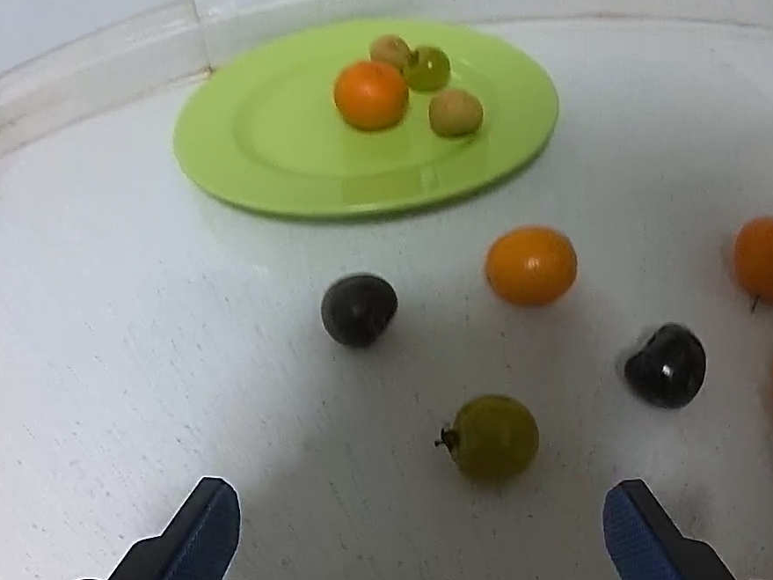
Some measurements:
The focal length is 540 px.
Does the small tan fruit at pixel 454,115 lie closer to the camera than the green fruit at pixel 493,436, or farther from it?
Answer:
farther
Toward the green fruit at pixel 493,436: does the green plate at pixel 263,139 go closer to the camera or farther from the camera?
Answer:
closer
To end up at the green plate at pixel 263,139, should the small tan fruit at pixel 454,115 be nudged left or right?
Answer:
left
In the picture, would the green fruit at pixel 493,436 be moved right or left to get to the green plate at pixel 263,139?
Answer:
left
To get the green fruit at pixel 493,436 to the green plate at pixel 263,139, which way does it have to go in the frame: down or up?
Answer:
up
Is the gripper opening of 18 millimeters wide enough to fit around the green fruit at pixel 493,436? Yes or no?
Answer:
No.
